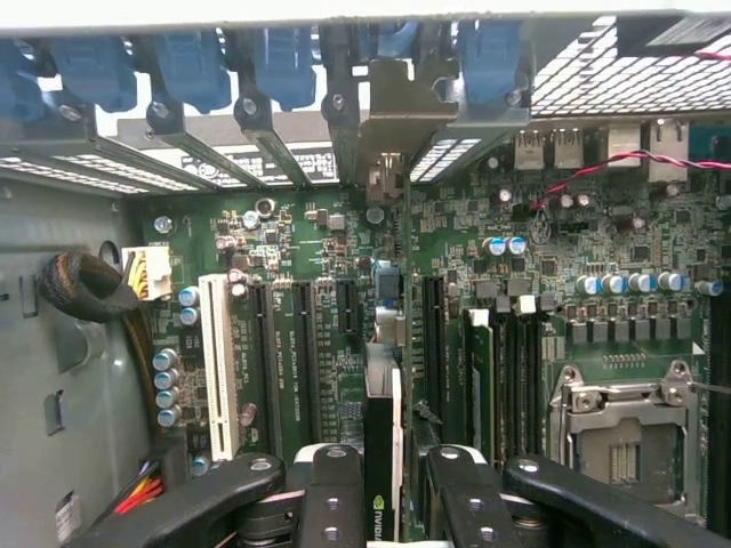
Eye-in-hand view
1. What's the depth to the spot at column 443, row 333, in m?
About 0.213 metres.
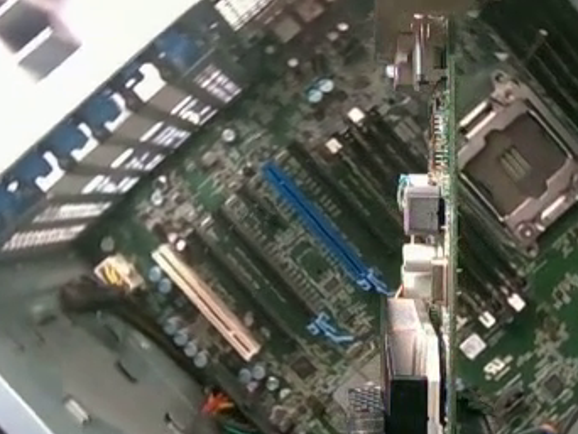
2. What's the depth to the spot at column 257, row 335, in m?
About 0.418 metres.
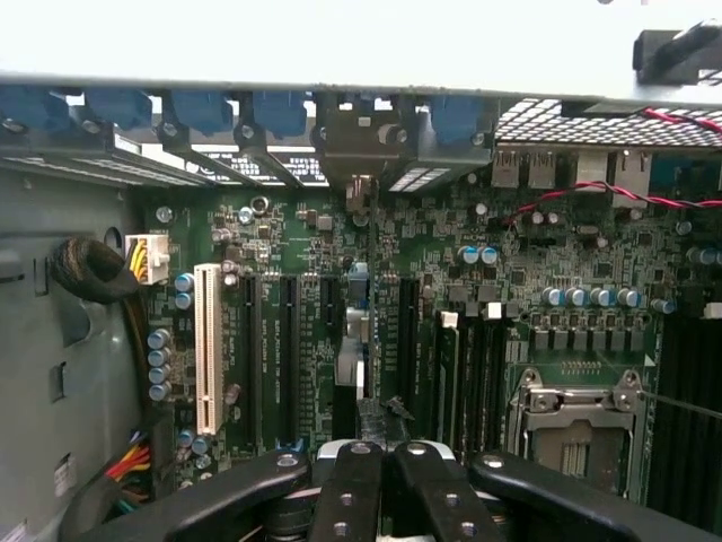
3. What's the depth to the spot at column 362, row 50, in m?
About 0.076 metres.
